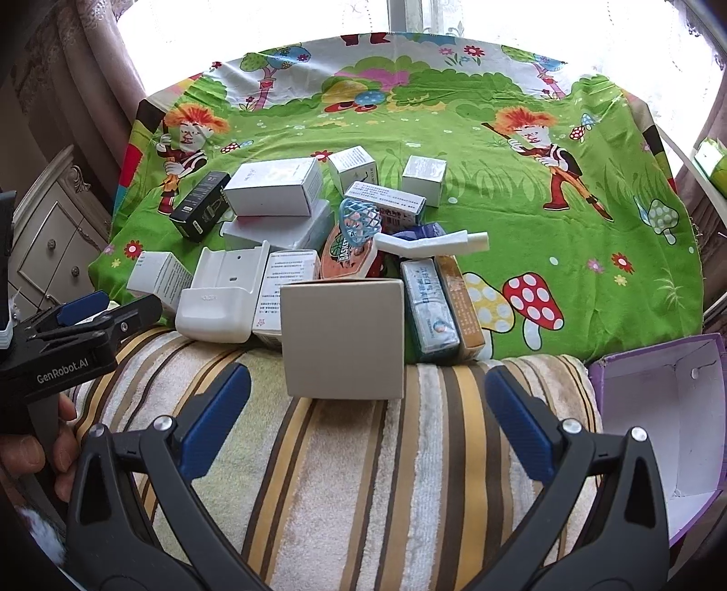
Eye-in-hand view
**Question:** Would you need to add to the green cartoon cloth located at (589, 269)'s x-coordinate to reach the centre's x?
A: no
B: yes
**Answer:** A

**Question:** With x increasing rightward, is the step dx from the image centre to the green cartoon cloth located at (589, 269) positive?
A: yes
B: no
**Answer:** A

